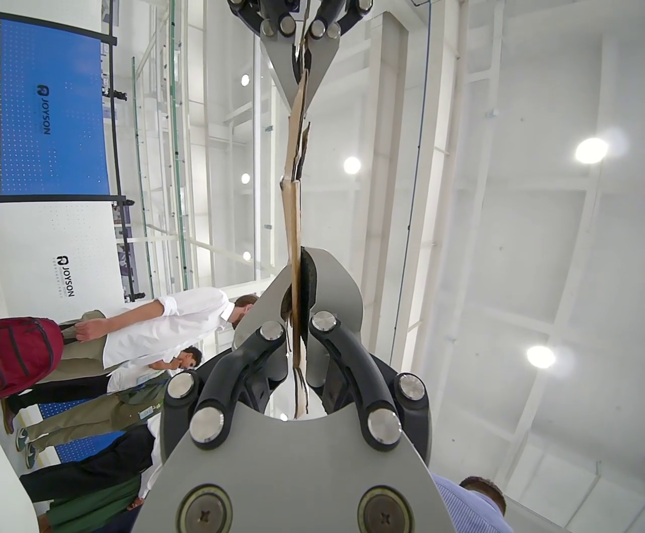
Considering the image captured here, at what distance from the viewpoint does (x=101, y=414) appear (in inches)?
80.66

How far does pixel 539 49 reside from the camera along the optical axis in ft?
7.257

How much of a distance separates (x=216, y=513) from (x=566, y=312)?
4.020 metres

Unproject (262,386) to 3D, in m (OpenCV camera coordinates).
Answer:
(-0.016, 0.043, 0.082)

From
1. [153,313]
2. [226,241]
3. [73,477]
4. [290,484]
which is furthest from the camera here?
[226,241]

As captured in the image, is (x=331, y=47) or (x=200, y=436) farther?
(x=331, y=47)

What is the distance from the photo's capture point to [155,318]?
1.229m

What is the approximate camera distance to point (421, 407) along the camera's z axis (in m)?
0.067

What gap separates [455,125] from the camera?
2.934 m

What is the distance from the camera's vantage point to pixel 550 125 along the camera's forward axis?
2333 millimetres

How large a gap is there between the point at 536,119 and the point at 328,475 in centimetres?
380.9

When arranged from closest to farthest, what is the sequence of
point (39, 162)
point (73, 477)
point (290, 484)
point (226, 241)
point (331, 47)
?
point (290, 484), point (331, 47), point (73, 477), point (39, 162), point (226, 241)

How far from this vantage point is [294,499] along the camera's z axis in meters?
0.047

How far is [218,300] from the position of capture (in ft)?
4.712

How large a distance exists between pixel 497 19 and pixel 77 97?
4.396 metres

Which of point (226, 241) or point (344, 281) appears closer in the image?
point (344, 281)

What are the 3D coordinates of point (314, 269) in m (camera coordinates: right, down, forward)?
(0.002, 0.005, 0.106)

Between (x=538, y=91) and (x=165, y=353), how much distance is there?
13.713ft

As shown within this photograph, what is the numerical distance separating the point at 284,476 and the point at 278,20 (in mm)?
205

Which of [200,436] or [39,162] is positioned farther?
[39,162]

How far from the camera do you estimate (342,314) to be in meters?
0.093

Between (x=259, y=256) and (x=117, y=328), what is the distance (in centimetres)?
321.0

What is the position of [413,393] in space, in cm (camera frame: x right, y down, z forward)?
(3.1, 4.0, 7.0)
